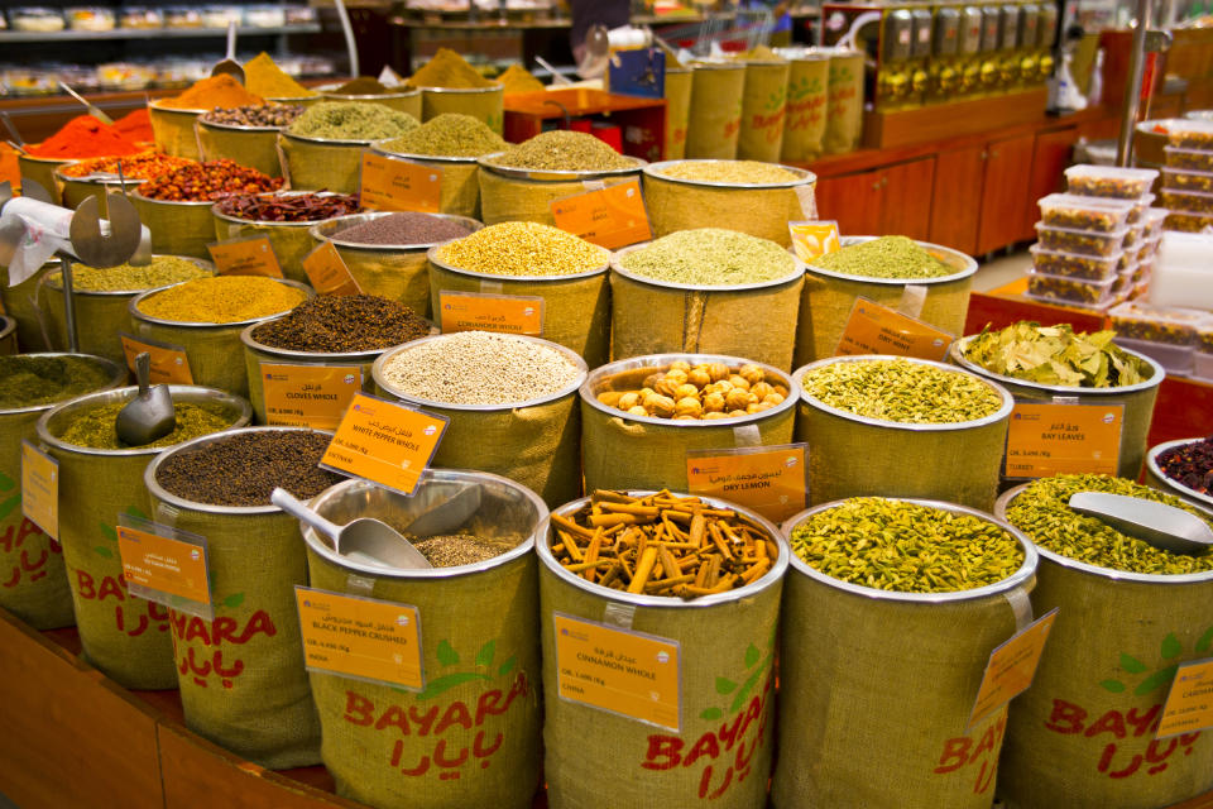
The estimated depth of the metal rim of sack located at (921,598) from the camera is 204 cm.
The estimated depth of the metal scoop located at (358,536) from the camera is 221 cm.
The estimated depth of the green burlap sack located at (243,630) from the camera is 233 cm.
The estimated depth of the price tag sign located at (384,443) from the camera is 236 cm.
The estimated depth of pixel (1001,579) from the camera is 210 cm.
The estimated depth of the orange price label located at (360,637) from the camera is 214 cm.
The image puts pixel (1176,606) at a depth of 214 cm.
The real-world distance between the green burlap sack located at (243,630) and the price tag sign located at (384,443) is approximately 35 cm.
